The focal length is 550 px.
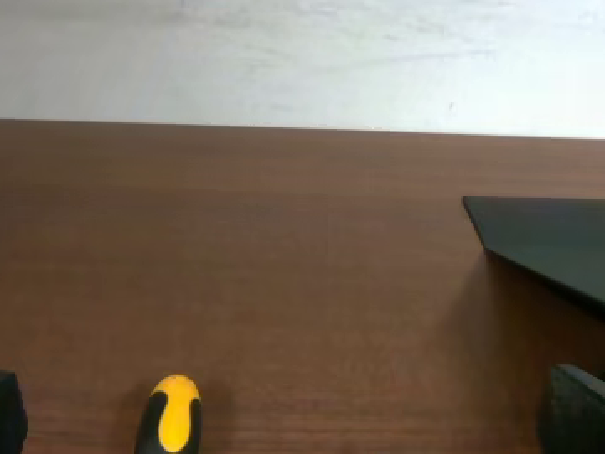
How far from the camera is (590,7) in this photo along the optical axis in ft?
1.797

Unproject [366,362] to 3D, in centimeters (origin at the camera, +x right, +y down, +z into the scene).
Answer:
(3.8, 8.1, 33.2)

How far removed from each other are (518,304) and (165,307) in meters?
0.242

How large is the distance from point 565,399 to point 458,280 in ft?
1.048

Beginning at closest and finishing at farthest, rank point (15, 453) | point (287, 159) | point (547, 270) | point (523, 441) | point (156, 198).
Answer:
point (15, 453), point (523, 441), point (547, 270), point (156, 198), point (287, 159)

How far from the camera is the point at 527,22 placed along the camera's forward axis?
55.6 cm

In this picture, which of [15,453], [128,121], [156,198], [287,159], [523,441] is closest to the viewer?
[15,453]

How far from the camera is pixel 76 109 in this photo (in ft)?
2.015

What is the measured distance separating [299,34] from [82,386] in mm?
410

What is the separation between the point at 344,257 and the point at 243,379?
0.453 feet

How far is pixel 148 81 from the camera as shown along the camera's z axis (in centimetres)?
59.5

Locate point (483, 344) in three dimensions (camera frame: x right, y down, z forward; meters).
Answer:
(0.113, 0.073, 0.348)

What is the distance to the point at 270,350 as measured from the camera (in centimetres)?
33.6

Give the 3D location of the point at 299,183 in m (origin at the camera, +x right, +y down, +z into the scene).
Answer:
(-0.003, -0.042, 0.514)

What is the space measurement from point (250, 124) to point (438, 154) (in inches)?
8.35

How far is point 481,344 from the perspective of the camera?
0.348 m

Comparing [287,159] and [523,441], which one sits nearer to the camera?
[523,441]

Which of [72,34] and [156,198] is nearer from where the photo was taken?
[156,198]

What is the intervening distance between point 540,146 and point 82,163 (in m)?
0.486

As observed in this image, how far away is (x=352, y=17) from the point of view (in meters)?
0.557

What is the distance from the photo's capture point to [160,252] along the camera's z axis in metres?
0.417

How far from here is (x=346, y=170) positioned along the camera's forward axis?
0.540m
